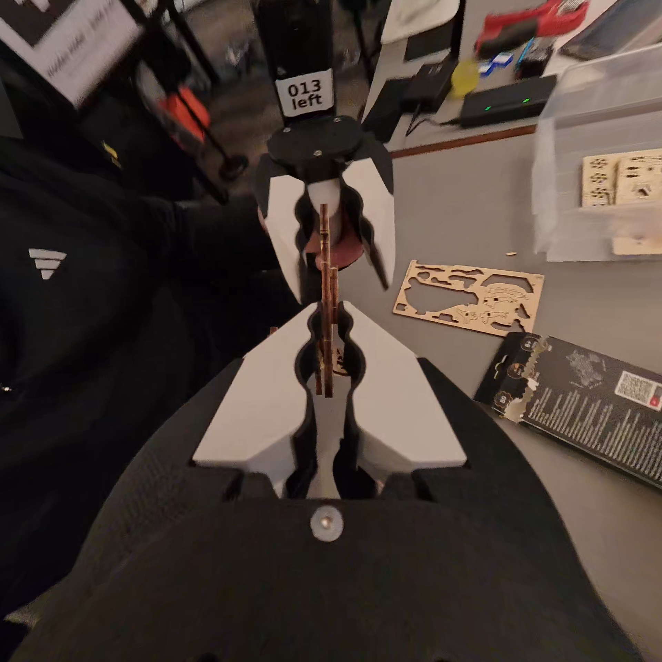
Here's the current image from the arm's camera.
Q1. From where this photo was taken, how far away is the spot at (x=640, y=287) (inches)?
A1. ~12.0 in.

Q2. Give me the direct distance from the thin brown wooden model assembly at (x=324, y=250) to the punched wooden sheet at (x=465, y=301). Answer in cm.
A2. ~29.8 cm.

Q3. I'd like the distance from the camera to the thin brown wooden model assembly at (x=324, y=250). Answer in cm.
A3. ~13.4 cm.

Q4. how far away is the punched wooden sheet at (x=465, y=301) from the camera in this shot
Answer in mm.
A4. ~369 mm.

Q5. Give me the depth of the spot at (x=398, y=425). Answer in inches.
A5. ~2.8 in.

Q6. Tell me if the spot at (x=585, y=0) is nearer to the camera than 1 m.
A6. Yes.

